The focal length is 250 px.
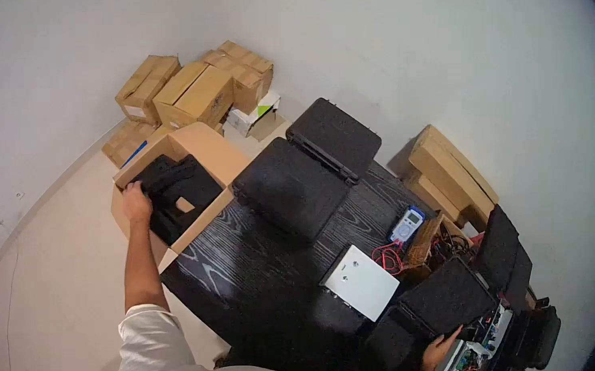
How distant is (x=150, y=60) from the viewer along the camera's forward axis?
1269 millimetres

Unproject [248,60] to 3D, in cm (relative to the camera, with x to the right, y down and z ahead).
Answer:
(-27.9, -75.9, 133.6)

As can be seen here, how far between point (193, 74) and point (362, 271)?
1317 mm

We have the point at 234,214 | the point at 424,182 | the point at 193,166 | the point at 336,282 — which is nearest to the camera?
the point at 336,282

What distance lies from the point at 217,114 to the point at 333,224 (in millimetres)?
978

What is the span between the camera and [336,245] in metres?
0.73

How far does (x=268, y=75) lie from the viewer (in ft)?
4.79

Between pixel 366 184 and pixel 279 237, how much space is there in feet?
1.17

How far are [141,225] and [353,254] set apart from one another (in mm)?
564

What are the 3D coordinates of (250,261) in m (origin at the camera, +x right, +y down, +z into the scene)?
(-0.127, 0.215, 0.663)

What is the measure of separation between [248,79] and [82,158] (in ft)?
4.08

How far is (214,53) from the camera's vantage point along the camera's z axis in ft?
4.49

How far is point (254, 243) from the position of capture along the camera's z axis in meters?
0.68

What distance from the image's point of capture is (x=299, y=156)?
69.4 centimetres

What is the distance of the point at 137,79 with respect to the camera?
3.836 feet

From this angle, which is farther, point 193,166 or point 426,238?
point 193,166

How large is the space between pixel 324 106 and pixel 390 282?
0.60m

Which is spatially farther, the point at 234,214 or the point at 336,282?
the point at 234,214

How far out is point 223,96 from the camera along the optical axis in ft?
4.22

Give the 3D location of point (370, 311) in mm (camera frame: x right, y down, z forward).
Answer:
(221, 359, 617)

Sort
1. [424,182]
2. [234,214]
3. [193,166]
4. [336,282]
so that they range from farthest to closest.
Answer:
1. [424,182]
2. [193,166]
3. [234,214]
4. [336,282]

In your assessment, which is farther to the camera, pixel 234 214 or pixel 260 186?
pixel 234 214

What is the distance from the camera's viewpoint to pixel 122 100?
3.606 feet
